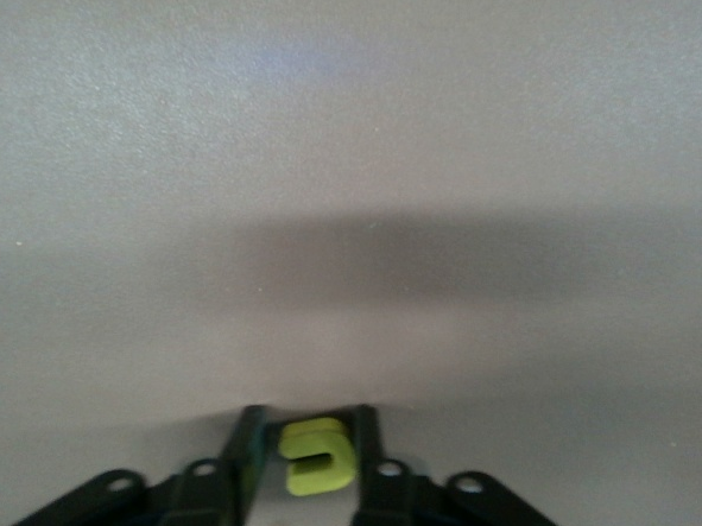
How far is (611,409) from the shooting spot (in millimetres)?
163

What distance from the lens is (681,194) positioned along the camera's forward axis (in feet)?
0.496

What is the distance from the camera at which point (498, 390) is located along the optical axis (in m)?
0.159

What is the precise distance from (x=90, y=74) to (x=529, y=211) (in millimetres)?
141

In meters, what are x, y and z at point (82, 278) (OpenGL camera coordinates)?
(-0.086, -0.005, -0.145)

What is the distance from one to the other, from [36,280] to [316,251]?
0.090 meters

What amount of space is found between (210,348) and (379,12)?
117mm

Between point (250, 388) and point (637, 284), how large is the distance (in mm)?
135

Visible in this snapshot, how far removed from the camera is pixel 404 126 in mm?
142

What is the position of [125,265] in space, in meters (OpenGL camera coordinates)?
(-0.072, -0.001, -0.145)

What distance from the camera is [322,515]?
164mm

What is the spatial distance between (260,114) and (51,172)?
6.7 cm

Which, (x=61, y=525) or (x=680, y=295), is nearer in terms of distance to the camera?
(x=61, y=525)

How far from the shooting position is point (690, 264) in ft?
0.510

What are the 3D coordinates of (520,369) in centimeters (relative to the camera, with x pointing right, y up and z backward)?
(5.8, -3.7, -15.8)

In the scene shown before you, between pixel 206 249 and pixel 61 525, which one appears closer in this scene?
pixel 61 525

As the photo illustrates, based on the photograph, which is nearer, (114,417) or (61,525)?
(61,525)

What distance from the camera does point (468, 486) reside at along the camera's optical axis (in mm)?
108

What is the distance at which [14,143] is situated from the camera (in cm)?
13.7

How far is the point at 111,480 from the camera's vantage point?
0.107 metres

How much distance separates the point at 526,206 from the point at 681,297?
0.064 m
